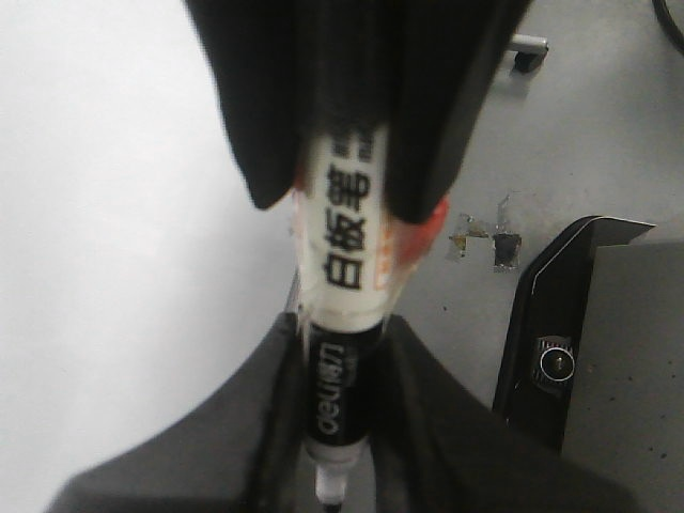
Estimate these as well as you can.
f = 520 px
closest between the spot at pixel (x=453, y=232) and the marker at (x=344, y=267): the marker at (x=344, y=267)
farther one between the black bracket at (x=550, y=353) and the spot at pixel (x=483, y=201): the spot at pixel (x=483, y=201)
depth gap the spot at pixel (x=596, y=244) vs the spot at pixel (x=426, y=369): 30.6 in
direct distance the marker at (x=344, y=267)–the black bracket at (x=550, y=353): 32.5 in
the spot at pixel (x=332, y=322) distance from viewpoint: 3.5 in
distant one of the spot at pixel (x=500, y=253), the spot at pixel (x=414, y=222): the spot at pixel (x=500, y=253)
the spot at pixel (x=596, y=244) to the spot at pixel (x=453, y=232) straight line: 11.5 in
